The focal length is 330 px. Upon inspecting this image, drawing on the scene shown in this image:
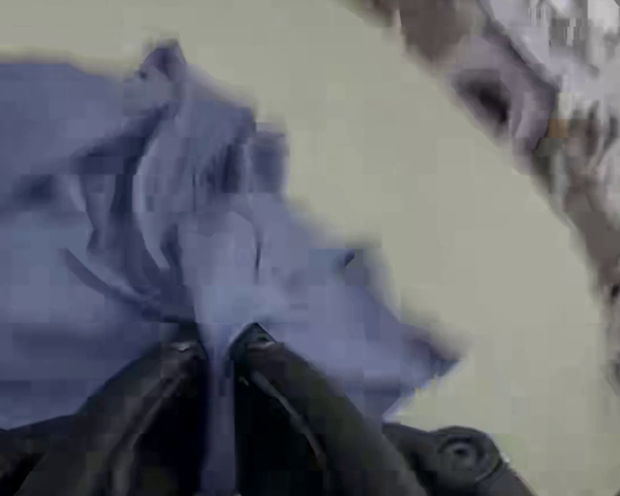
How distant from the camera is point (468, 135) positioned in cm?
72.8

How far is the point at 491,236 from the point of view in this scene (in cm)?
53.5

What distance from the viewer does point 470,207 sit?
0.511m

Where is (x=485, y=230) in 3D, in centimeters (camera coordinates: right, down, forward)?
(30.0, -1.4, 52.3)

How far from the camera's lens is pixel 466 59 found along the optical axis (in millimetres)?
1226

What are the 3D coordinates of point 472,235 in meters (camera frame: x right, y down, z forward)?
(0.249, -0.008, 0.476)

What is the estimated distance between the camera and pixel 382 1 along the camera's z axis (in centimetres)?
157.8

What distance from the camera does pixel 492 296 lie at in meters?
0.447

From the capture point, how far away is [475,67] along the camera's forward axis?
124.0cm

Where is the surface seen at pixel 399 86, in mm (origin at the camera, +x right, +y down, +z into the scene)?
(177, -277, 542)

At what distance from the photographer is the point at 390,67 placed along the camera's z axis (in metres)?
0.576

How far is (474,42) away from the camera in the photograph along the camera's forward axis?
115.3cm
